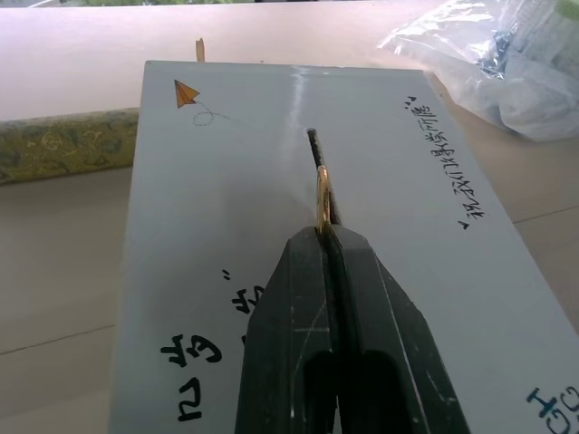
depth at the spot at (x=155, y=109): 13.1 cm.
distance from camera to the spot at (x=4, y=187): 26.3 cm.
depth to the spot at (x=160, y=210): 10.9 cm.
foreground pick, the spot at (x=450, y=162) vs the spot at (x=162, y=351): The spot at (x=162, y=351).
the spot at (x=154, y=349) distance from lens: 8.5 cm.
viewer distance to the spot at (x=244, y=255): 10.5 cm.
